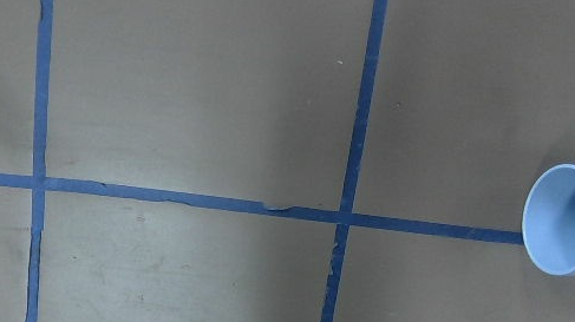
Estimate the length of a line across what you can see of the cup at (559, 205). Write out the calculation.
Real size ≈ 8.1 cm
Endpoints: (559, 165), (559, 275)
Size in pixels = 275 - 165 = 110 px
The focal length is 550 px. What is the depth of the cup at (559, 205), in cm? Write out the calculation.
Depth = focal length · real size / size in pixels = 550 · 8.1 / 110 = 40.5 cm
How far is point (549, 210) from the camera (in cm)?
41.8
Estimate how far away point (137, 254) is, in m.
0.44
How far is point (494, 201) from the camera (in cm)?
42.4
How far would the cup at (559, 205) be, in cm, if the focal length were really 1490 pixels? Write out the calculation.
Depth = focal length · real size / size in pixels = 1490 · 8.1 / 110 = 109.7 cm
